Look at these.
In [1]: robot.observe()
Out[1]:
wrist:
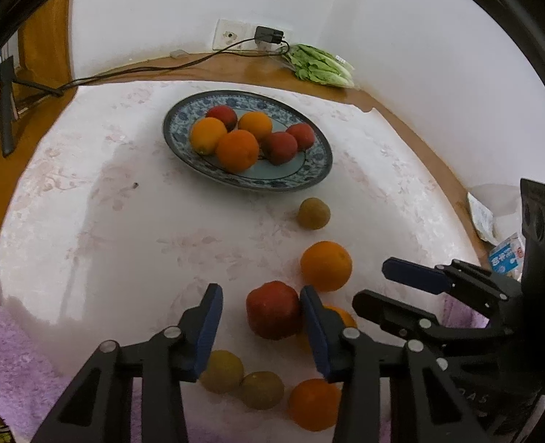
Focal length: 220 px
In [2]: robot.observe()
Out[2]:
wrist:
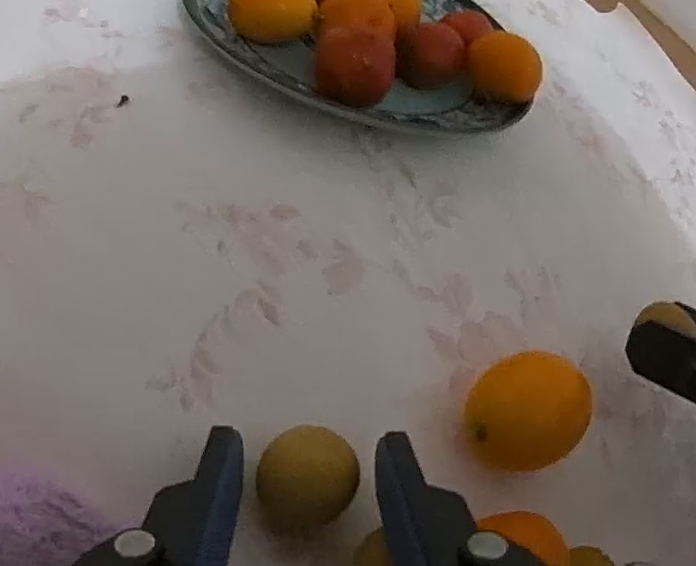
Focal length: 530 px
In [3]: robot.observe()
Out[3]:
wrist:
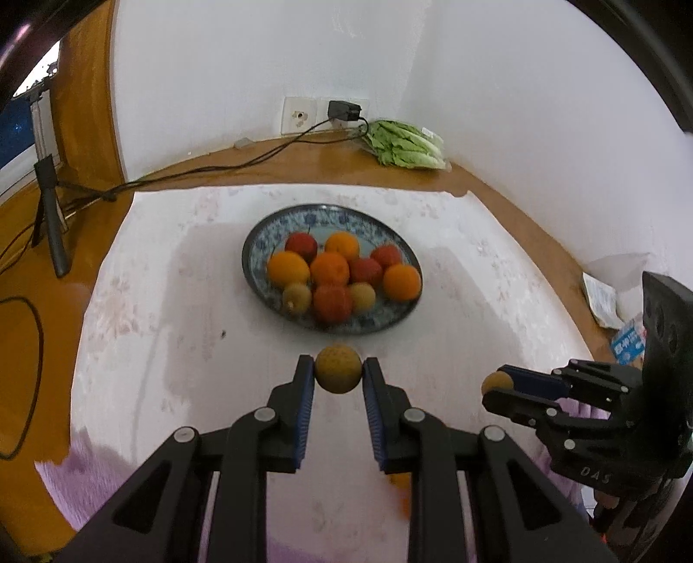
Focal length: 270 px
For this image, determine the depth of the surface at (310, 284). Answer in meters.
~0.220 m

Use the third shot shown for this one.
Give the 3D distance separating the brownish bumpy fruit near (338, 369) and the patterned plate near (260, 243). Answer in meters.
~0.181 m

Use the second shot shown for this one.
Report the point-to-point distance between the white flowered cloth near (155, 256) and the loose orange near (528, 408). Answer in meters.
~0.113 m

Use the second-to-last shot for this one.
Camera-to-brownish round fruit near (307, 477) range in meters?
~0.110 m

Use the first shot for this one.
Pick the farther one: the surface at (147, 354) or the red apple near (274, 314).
The red apple near (274, 314)

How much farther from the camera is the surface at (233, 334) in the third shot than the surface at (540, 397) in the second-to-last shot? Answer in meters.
0.069 m

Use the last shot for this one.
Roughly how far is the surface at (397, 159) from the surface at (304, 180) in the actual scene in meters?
~0.230 m

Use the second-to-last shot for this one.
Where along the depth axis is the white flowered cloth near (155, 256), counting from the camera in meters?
~0.147 m

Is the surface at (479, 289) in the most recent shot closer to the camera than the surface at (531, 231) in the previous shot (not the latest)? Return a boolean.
False

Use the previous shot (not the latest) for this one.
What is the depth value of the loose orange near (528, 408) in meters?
~0.129 m

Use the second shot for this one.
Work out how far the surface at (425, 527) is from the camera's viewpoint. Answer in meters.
~0.083 m

